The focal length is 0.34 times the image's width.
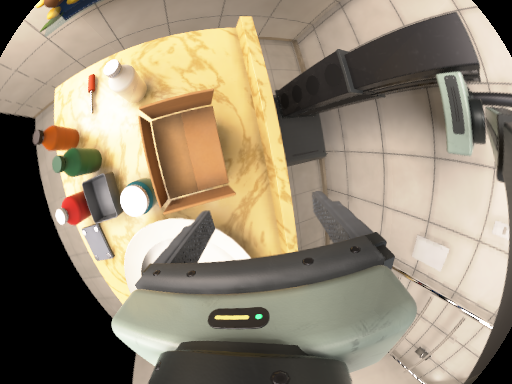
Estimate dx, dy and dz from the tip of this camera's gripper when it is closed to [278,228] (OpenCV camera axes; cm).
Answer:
(7.2, 10.5, 40.7)

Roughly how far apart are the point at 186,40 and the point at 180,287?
0.644 metres

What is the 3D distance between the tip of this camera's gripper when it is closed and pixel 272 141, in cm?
32.7

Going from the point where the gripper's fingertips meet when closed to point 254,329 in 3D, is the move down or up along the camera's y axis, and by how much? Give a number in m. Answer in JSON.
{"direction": "down", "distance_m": 0.017}

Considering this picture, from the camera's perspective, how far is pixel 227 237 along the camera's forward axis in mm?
463

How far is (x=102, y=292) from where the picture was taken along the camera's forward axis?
117.7cm

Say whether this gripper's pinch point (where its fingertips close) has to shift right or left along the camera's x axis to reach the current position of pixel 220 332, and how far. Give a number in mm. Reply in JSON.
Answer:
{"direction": "left", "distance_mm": 16}

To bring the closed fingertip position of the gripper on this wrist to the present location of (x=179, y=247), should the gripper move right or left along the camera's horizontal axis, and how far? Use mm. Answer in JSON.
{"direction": "left", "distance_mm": 62}

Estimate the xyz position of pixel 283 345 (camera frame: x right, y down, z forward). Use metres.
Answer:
(0.007, 0.037, 0.030)

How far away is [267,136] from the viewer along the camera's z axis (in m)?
0.466

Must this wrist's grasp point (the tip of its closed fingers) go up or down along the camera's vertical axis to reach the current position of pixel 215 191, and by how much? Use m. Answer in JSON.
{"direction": "up", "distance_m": 0.022}

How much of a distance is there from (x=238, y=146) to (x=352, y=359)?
519 millimetres

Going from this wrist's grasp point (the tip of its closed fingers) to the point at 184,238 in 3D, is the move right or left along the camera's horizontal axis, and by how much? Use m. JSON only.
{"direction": "left", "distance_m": 0.063}

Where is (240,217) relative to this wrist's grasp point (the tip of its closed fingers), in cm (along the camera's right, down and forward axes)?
(-5.6, 6.0, 36.8)

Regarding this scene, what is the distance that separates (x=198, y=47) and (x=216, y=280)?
619 millimetres

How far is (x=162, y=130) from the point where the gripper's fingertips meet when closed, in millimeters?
291

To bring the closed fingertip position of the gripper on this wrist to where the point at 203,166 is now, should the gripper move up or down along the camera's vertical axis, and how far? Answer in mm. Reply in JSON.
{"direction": "up", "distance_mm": 76}

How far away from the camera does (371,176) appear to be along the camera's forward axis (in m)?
1.082

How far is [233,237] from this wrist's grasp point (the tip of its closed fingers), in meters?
0.405

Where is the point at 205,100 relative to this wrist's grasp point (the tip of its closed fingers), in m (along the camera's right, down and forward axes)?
(-0.105, -0.201, 0.116)
